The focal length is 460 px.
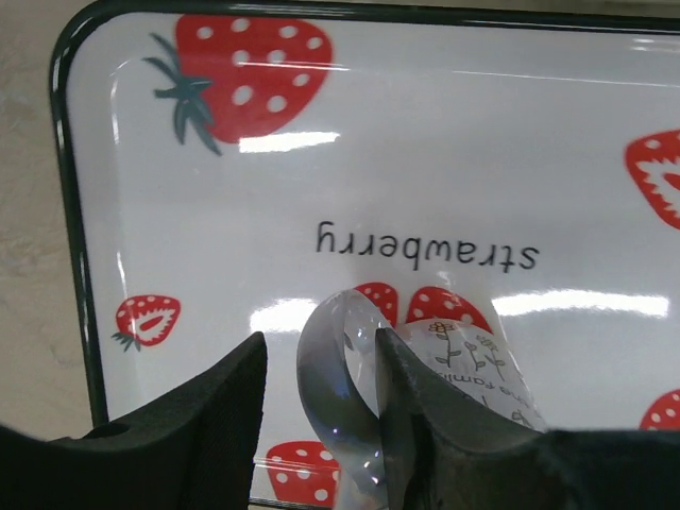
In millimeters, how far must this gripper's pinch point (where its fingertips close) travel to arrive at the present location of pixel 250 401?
39

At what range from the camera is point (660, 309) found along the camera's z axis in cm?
21.7

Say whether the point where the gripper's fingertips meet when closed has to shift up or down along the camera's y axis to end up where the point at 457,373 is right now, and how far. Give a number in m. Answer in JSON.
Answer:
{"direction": "down", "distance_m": 0.020}

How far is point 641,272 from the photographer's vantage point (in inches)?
8.39

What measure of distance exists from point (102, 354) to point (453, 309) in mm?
195

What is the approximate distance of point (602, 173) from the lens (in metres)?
0.202

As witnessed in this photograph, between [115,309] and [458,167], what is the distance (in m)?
0.195

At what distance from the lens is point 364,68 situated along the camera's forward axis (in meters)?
0.201

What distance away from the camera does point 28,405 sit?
11.36 inches

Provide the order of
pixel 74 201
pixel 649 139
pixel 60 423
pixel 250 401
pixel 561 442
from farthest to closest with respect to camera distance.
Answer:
pixel 60 423 > pixel 74 201 > pixel 649 139 > pixel 250 401 > pixel 561 442

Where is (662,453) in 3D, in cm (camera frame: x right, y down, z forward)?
(2.3, 1.4, 3.1)

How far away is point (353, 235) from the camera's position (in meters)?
0.226

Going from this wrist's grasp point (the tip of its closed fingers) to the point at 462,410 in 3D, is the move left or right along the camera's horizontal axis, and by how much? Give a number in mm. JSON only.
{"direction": "right", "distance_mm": 27}

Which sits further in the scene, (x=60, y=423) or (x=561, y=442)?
(x=60, y=423)

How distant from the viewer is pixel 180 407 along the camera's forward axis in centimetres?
8.4

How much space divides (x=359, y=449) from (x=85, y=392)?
0.210 metres

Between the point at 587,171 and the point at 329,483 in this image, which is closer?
the point at 587,171

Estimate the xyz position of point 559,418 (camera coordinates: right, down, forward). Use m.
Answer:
(0.118, 0.088, 0.242)

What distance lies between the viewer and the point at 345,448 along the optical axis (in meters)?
0.150

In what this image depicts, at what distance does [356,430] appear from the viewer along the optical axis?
14.9cm

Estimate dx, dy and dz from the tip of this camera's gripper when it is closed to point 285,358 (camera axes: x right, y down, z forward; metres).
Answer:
(-0.025, 0.031, 0.104)

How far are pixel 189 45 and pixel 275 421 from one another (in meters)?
0.202

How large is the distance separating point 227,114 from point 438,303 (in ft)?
0.452

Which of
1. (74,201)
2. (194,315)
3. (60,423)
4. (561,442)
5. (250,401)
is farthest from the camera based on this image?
(60,423)

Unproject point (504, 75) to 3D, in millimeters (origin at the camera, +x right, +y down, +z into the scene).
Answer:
(71, -77, 195)

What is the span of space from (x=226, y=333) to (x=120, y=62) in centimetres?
14.3

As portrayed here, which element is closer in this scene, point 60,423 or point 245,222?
point 245,222
